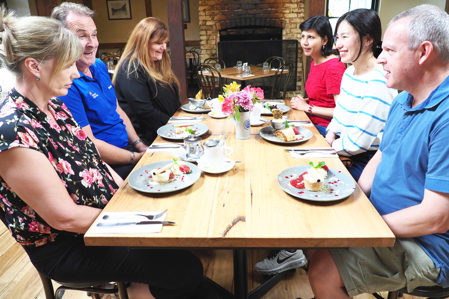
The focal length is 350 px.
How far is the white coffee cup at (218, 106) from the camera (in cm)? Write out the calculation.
Opposite edges: (217, 98), (218, 116)
Physical size ~ 12.3 cm
Apparent size = sqrt((218 - 217)**2 + (116 - 98)**2) = 18 px
Depth = focal length * physical size / apparent size = 350 * 12.3 / 18 = 239.2 cm
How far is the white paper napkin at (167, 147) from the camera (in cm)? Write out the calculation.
Opposite edges: (148, 147), (183, 147)
Physical size ~ 17.7 cm
Apparent size = 183 - 148 = 35 px
Depth = focal length * physical size / apparent size = 350 * 17.7 / 35 = 177.0 cm
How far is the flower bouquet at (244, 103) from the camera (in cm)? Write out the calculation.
Opposite edges: (218, 97), (264, 97)
Physical size ~ 22.9 cm
Apparent size = 264 - 218 = 46 px
Depth = focal length * physical size / apparent size = 350 * 22.9 / 46 = 174.2 cm
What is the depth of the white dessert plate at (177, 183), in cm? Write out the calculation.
Opposite edges: (127, 181), (200, 172)
Physical size ~ 28.4 cm
Apparent size = sqrt((200 - 127)**2 + (181 - 172)**2) = 74 px
Depth = focal length * physical size / apparent size = 350 * 28.4 / 74 = 134.3 cm
